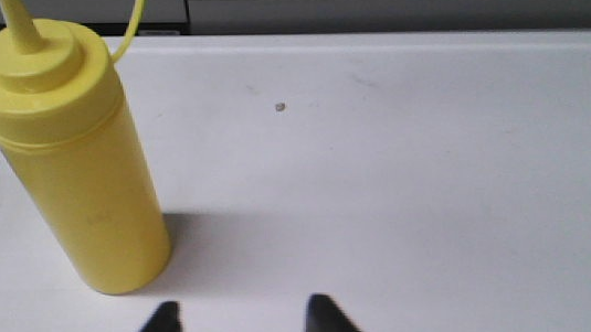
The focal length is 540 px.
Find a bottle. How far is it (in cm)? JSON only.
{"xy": [45, 88], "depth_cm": 21.9}
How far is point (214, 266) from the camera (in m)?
0.355
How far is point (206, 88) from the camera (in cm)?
45.9
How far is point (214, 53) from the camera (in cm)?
48.6
